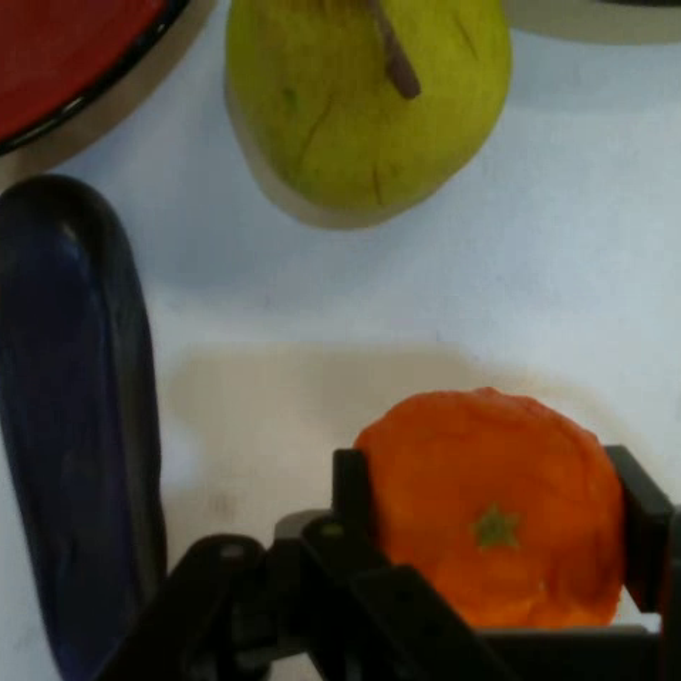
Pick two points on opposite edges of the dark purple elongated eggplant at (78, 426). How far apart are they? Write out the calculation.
Actual size ≈ 4.5 cm
Endpoints: (3, 437), (157, 415)
Size in pixels = sqrt((157 - 3)^2 + (437 - 415)^2) = 156 px
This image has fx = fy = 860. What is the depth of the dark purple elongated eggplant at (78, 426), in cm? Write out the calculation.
Distance = focal length * actual size / size in pixels = 860 * 4.5 / 156 = 24.8 cm
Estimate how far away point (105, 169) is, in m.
0.282
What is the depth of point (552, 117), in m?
0.266
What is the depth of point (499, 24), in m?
0.215
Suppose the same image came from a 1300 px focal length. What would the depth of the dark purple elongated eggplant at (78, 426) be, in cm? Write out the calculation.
Distance = focal length * actual size / size in pixels = 1300 * 4.5 / 156 = 37.5 cm
